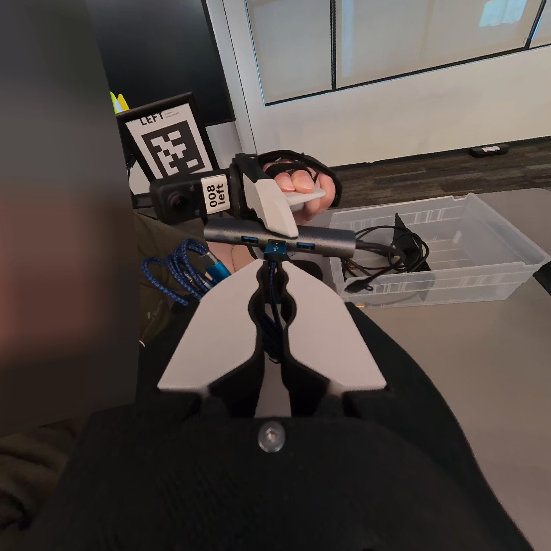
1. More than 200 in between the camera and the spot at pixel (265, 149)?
No.
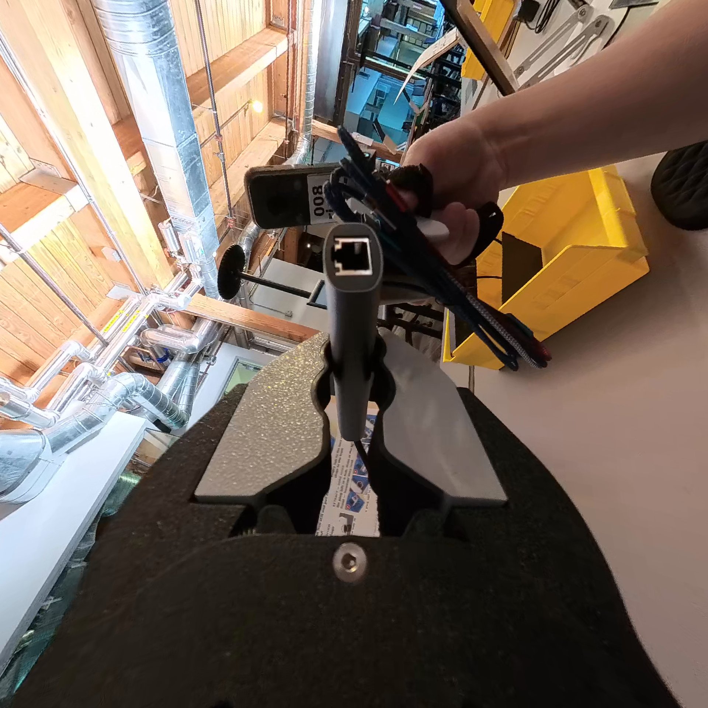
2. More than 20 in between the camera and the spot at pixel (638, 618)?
No.
